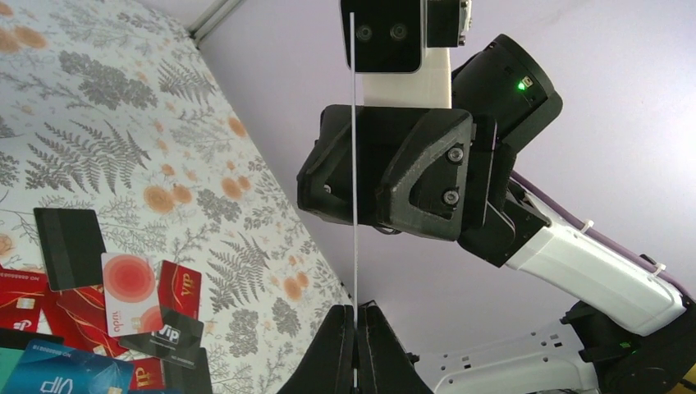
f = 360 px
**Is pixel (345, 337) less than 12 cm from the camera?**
yes

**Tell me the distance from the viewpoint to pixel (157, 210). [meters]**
The depth is 0.446 m.

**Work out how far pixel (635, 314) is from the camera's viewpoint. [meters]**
Maybe 0.323 m.

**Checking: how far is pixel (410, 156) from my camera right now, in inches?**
That's 5.5 in.

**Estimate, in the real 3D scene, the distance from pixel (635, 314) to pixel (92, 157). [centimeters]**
The distance is about 58.9 cm.

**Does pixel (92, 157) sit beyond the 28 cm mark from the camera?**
yes

